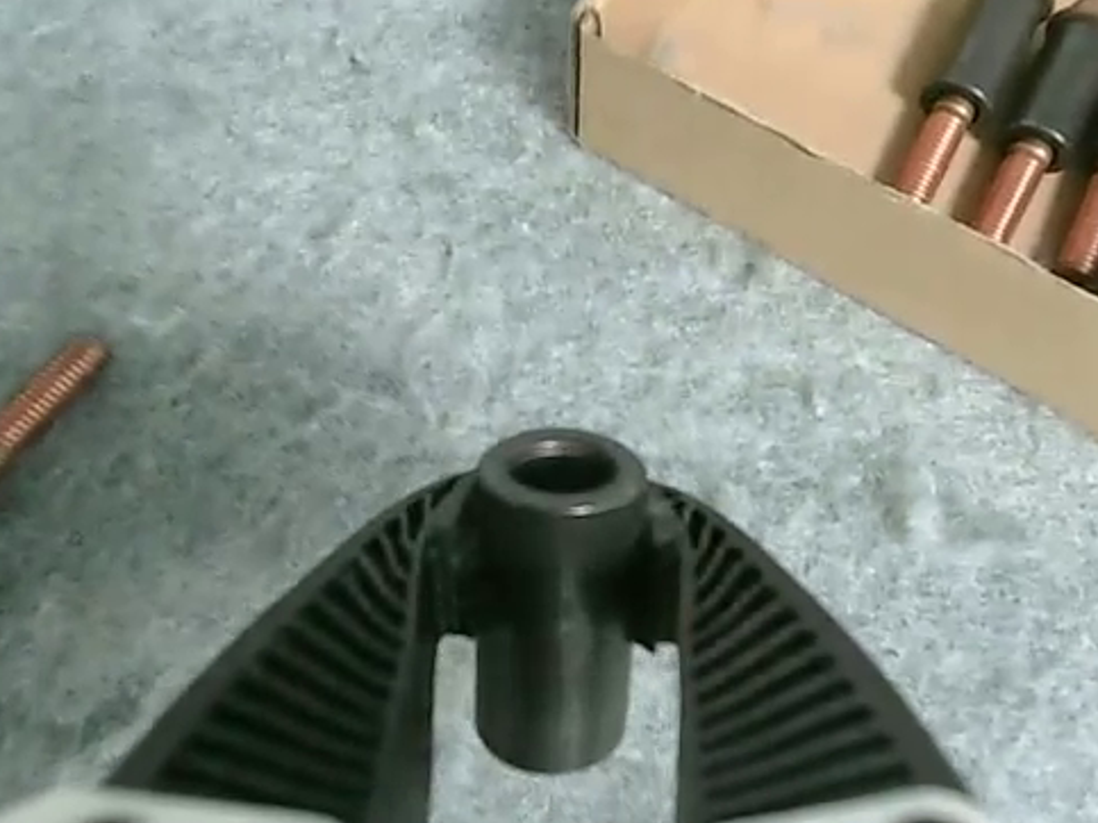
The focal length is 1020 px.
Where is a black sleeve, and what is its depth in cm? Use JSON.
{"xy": [549, 614], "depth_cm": 11.5}
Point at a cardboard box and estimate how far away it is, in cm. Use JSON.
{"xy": [862, 248], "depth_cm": 21.4}
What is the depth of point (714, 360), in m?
0.230
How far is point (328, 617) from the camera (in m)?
0.098
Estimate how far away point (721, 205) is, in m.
0.233
